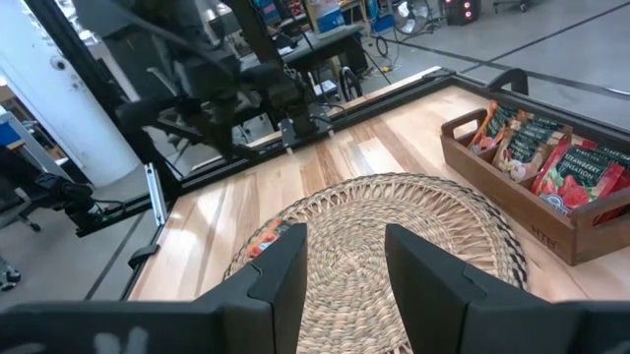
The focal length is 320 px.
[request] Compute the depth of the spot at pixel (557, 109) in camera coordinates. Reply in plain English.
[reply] The z-distance from the camera to the spot at pixel (557, 109) is 49.3 cm.
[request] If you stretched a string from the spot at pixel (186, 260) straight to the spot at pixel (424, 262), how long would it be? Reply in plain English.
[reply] The spot at pixel (186, 260) and the spot at pixel (424, 262) sit about 54.3 cm from each other.
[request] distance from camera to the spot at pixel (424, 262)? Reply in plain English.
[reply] Looking through the camera, the spot at pixel (424, 262) is about 7.6 cm away.
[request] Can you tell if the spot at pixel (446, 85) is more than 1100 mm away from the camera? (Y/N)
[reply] N.
